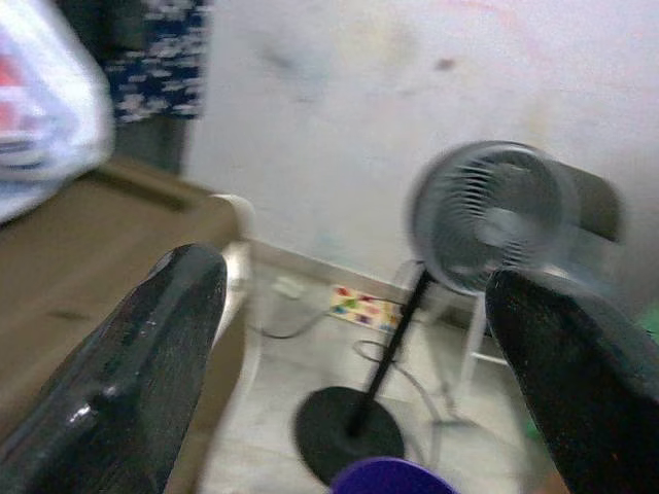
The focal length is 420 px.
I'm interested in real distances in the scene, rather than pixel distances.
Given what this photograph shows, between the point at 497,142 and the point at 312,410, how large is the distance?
2.492 feet

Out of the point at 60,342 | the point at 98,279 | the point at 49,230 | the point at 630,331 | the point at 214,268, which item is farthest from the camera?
the point at 49,230

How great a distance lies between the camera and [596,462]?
0.215 feet

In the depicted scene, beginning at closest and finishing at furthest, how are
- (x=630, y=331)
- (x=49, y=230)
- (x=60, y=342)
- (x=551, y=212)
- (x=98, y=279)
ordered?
(x=630, y=331)
(x=60, y=342)
(x=98, y=279)
(x=49, y=230)
(x=551, y=212)

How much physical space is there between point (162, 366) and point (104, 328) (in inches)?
0.43

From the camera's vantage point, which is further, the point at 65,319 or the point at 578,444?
the point at 65,319

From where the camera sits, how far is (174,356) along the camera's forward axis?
0.226 feet

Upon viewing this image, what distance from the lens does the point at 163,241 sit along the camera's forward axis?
31.2 cm

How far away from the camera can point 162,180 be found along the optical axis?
38.4cm

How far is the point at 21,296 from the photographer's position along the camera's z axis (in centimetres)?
23.8

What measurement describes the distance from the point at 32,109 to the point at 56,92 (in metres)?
0.036

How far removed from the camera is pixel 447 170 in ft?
2.111

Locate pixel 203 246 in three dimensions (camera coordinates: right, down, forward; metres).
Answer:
(-0.030, 0.000, 0.096)

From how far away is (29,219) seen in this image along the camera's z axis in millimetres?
307

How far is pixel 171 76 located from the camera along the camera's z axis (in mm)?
1059

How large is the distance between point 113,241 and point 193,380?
266 mm

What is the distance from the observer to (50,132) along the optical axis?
29.5 centimetres

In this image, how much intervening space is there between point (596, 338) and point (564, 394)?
0.013 metres

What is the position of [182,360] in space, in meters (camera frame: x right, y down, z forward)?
(-0.026, 0.020, 0.073)

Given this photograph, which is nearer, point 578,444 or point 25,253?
point 578,444

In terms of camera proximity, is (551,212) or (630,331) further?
(551,212)

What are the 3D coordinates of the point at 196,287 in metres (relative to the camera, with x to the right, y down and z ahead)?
(-0.026, 0.008, 0.079)

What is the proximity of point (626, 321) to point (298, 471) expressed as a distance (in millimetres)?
988
